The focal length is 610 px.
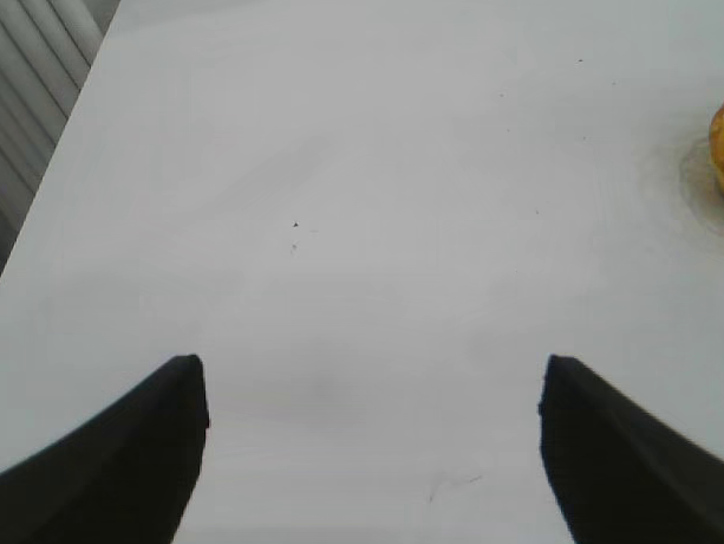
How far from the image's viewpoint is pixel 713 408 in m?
0.35

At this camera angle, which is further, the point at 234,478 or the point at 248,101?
the point at 248,101

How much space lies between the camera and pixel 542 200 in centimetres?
43.9

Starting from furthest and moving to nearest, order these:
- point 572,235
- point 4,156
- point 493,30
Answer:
1. point 4,156
2. point 493,30
3. point 572,235

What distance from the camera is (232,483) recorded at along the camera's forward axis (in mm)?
339

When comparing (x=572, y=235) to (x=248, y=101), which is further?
(x=248, y=101)

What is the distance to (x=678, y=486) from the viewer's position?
0.08 m

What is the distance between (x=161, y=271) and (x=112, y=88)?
8.36 inches

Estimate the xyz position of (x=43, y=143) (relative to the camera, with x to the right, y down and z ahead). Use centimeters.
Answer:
(-41.6, -16.8, 80.9)

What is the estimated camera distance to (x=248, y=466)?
34.3 cm

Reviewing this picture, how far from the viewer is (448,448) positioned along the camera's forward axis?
342 mm

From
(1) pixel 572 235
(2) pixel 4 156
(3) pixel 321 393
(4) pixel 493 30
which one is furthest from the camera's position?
(2) pixel 4 156

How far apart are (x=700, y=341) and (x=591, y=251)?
8.6 cm

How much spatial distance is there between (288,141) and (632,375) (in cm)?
30.1

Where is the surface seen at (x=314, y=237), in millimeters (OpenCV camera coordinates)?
(-33, -25, 431)

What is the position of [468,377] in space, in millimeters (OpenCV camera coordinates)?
(64, 63, 365)

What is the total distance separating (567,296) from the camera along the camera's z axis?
1.289 ft

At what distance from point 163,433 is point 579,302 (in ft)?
1.10

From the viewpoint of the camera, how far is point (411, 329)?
0.39 metres

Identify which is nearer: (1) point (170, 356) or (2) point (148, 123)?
(1) point (170, 356)

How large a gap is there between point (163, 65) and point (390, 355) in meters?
0.35

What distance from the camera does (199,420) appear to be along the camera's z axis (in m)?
0.12

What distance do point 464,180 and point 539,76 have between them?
0.14m
